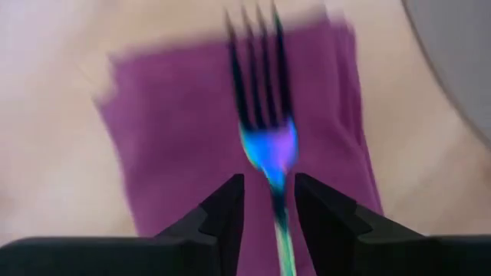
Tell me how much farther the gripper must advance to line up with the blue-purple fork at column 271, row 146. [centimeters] Roughly 1.5 centimeters.
